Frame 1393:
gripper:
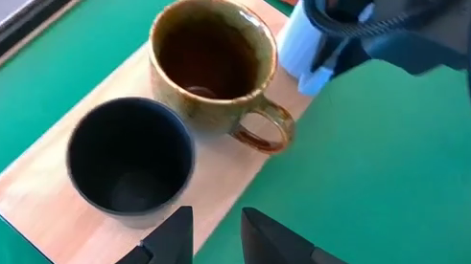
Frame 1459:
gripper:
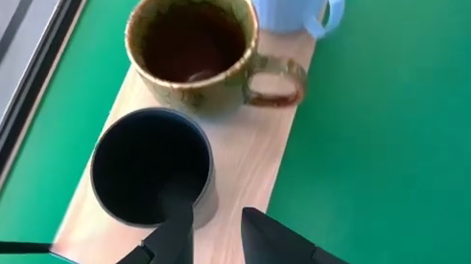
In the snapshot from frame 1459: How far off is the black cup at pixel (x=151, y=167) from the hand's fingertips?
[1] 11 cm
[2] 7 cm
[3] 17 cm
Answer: 3
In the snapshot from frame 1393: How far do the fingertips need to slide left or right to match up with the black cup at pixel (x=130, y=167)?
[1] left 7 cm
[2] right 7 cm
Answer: 1
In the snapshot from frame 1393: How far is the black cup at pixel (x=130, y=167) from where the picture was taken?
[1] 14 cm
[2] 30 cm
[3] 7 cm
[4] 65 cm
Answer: 2
